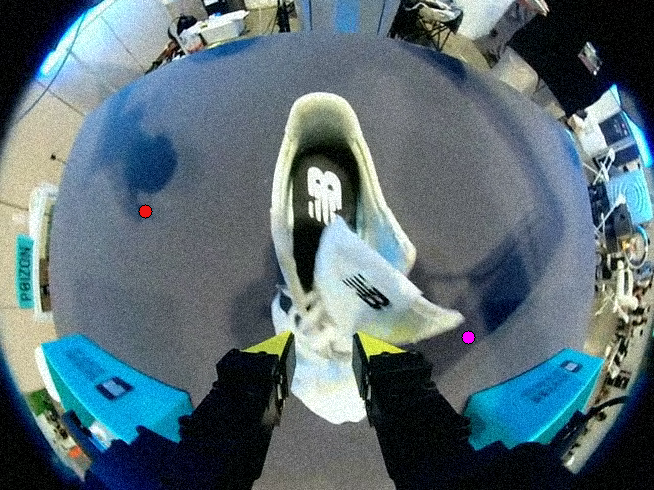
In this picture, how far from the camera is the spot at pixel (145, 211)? 0.227 m
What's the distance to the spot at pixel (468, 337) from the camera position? 0.219 m
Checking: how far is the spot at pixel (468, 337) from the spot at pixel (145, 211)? 0.474 m
